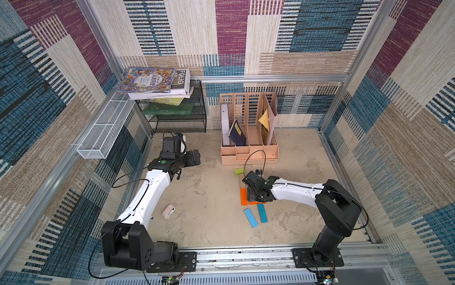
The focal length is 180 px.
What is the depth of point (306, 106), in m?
1.13
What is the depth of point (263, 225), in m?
0.84
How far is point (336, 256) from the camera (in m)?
0.76
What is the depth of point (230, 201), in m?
0.91
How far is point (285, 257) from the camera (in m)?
0.77
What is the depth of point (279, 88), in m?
1.04
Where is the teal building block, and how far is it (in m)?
(261, 207), 0.897 m
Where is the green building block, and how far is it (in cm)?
(237, 170), 103.4 cm
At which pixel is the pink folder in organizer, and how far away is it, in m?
(272, 98), 1.088 m
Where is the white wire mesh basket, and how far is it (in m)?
(97, 143), 0.714 m
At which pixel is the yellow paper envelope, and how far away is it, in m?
(263, 120), 0.924 m
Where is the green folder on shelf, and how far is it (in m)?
(149, 109), 1.009 m
